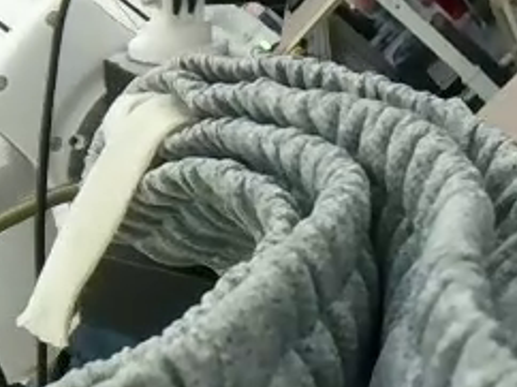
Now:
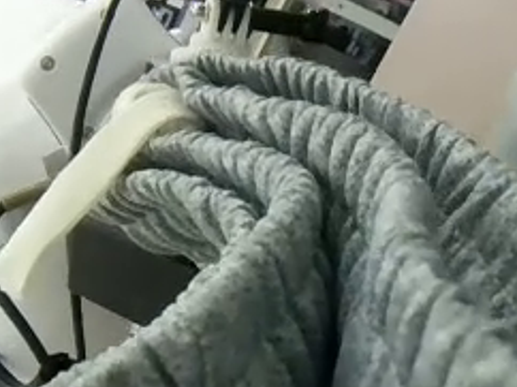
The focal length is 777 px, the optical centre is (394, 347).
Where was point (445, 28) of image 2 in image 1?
out of view
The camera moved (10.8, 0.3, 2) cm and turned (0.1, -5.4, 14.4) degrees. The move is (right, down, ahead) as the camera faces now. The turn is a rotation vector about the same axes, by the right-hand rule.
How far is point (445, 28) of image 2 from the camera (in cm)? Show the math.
Same point in image 1: out of view, so can't triangulate
Estimated depth ~ 51.0 cm
